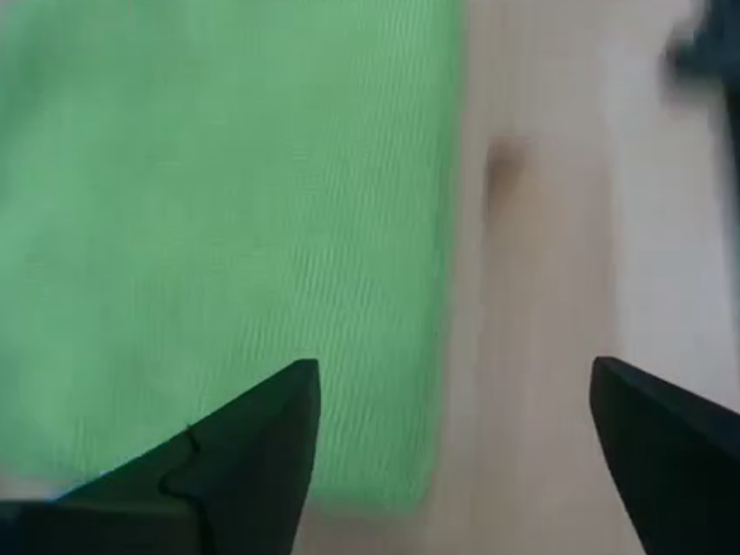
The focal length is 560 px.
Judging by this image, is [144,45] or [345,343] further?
[144,45]

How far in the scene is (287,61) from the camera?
0.191m

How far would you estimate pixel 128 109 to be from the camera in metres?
0.191

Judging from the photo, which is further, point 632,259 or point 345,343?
point 632,259

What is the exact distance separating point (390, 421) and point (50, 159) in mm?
136

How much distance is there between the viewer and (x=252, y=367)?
0.529 feet

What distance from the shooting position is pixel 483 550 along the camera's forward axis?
0.151 meters

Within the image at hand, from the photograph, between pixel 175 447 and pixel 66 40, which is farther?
pixel 66 40

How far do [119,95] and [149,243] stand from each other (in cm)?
5.4

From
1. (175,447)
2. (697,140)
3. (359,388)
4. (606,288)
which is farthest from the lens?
(697,140)

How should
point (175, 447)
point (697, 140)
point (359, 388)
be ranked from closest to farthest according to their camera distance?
point (175, 447)
point (359, 388)
point (697, 140)

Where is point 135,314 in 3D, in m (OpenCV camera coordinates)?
(-0.070, 0.011, 0.171)

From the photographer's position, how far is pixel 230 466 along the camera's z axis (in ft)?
0.217

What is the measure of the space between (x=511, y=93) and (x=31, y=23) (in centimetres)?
16.6

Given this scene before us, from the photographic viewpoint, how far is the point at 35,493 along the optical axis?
0.153m

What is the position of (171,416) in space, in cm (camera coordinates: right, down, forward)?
(-5.5, 3.9, 15.8)

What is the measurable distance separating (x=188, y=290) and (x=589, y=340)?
12.6cm

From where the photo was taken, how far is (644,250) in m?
0.186

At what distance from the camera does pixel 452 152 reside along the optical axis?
18.0 cm

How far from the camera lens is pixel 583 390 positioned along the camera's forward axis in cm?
16.7

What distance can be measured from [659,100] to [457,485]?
6.46 inches

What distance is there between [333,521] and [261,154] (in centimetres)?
11.4

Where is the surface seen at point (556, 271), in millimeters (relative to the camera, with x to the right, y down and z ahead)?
(62, -2, 182)
